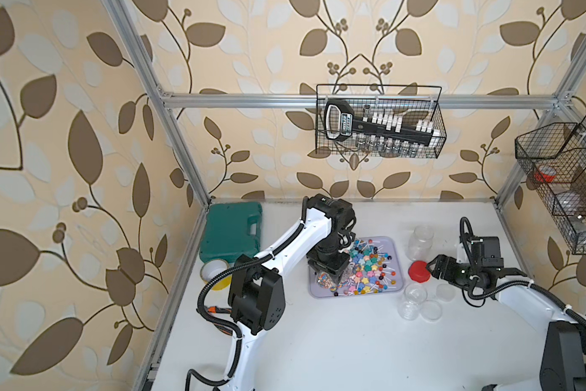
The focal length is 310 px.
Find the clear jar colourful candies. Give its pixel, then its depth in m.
(415, 294), 0.861 m
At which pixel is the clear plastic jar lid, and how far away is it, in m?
(430, 309), 0.950 m
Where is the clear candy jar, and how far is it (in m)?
(420, 242), 0.975 m
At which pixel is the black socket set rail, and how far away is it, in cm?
(340, 120), 86.7 cm
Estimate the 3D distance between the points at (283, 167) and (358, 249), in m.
0.410
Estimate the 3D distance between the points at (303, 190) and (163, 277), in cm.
57.7
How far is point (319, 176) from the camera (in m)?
1.180
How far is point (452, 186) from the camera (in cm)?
119.7
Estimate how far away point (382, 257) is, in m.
1.049
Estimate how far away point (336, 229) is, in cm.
69.7
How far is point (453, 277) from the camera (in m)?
0.818
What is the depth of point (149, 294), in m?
0.893
